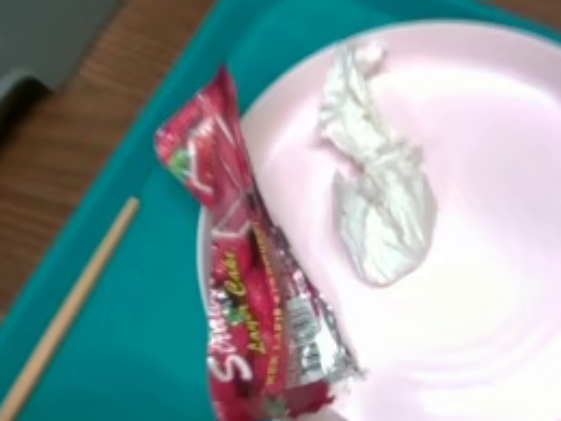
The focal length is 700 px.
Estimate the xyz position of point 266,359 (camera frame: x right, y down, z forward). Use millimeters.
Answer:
(-6, 53, 249)

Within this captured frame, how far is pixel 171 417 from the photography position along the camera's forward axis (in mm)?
288

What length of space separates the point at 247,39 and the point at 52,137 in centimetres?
10.7

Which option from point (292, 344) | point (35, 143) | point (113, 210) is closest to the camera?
point (292, 344)

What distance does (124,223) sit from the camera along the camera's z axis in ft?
1.032

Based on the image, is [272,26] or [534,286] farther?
[272,26]

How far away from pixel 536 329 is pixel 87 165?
20.9 centimetres

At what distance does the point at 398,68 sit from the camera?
0.307 m

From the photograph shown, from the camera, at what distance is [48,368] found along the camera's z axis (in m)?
0.300

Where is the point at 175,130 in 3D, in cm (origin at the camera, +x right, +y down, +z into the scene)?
(-4.4, -3.3, 29.0)

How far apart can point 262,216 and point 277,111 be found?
0.060 meters

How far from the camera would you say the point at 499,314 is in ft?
0.914

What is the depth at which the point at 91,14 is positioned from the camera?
0.345 m

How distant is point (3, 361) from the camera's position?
0.296 meters

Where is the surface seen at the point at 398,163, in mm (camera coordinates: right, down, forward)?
(47, -19, 293)

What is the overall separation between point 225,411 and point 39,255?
13.4 cm

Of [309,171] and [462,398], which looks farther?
[309,171]

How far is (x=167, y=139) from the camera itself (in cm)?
29.1

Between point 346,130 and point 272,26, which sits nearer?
point 346,130

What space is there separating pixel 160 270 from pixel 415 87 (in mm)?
136

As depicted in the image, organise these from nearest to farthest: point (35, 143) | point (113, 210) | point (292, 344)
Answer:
point (292, 344) → point (113, 210) → point (35, 143)

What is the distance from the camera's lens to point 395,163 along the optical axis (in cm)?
29.3

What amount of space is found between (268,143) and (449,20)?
0.297ft
